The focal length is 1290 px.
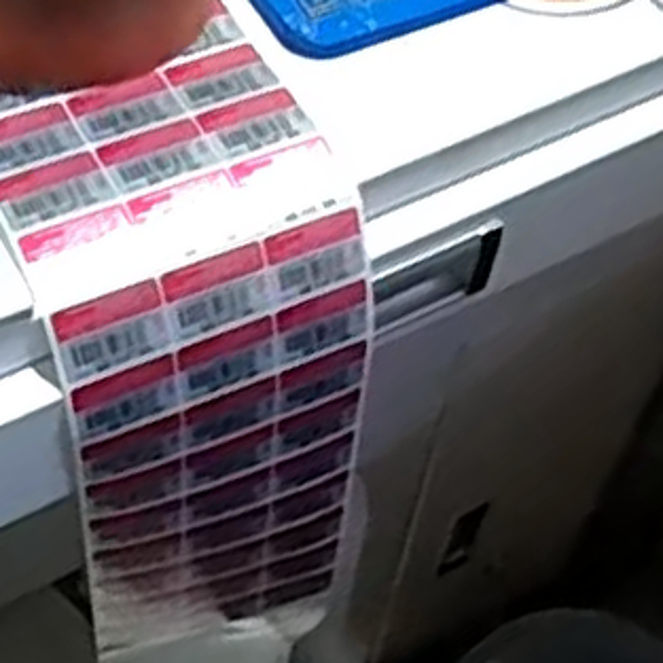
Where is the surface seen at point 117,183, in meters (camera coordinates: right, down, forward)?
(-0.068, -0.047, 0.405)

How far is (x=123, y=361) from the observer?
399 millimetres

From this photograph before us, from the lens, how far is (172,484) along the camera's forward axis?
1.494ft

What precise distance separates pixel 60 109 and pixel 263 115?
6.8cm

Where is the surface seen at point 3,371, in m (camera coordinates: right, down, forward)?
(-0.097, 0.012, 0.382)

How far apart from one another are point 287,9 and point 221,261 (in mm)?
110

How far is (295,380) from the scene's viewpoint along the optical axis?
1.463ft

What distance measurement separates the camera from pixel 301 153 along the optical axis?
41.9 cm

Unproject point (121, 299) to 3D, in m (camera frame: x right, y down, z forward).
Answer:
(-0.064, -0.010, 0.391)

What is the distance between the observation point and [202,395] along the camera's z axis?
0.425 m

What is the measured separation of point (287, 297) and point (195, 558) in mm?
140

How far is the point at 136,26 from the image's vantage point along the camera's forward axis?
423 millimetres

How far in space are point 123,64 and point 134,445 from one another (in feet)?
0.419

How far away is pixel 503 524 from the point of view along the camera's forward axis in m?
0.823

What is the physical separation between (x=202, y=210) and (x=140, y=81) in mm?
62

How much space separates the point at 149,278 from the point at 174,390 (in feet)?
0.142

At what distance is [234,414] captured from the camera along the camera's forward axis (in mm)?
440

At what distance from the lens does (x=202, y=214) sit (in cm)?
40.2
